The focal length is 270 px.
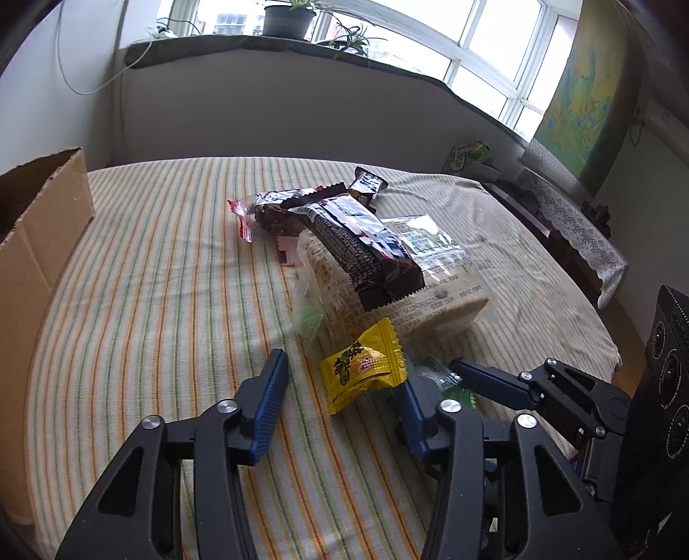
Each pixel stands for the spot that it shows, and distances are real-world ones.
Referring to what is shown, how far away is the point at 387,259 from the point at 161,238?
156 mm

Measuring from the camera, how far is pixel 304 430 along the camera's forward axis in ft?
0.34

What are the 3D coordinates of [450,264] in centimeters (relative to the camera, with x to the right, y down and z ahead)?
(6.6, -1.0, 15.9)

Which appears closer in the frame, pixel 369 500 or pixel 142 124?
pixel 369 500

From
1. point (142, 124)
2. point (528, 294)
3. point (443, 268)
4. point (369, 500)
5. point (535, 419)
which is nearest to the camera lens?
point (535, 419)

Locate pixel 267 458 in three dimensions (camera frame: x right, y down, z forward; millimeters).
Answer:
(-31, 74, 89)

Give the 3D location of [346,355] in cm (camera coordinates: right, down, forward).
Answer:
(0.1, 3.1, 10.8)

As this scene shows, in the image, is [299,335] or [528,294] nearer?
[299,335]

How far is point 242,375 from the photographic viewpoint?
0.11 metres

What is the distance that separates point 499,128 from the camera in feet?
2.68

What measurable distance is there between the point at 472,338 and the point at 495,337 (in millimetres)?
27

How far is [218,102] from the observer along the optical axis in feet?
1.64

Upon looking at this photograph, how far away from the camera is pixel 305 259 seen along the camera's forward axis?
0.480 feet

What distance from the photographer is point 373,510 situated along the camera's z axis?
0.08m

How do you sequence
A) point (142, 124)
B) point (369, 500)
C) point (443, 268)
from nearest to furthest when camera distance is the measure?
point (369, 500), point (443, 268), point (142, 124)

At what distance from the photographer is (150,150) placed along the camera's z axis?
1.665 ft

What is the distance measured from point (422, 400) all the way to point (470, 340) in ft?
0.36

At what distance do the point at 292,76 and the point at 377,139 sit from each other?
12.92 inches

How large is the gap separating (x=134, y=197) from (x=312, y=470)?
25.3 cm

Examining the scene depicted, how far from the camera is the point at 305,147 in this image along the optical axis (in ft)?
2.23

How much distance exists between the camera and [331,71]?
536mm

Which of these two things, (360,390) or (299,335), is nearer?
(360,390)
